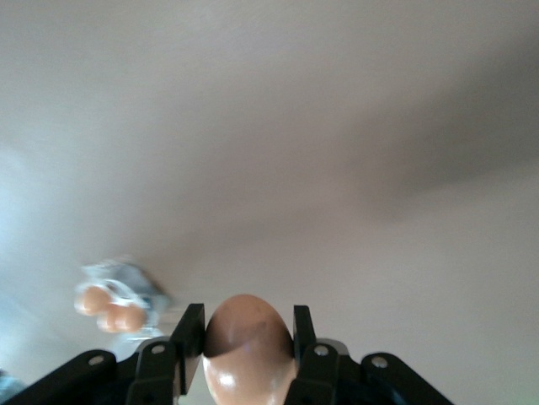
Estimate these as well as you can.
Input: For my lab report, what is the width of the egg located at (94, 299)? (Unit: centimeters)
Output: I'd estimate 3.9 centimeters.
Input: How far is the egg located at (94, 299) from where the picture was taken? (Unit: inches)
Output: The depth is 17.8 inches.
